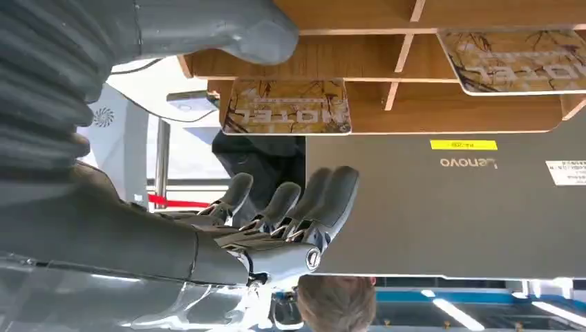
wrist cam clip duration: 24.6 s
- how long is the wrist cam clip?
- 24.6 s
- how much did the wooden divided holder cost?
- can't tell from the photo
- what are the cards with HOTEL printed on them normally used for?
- They're normally used to unlock hotel room doors.
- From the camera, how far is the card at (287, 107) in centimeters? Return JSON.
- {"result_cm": 13.6}
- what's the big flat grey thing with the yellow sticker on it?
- a Lenovo laptop
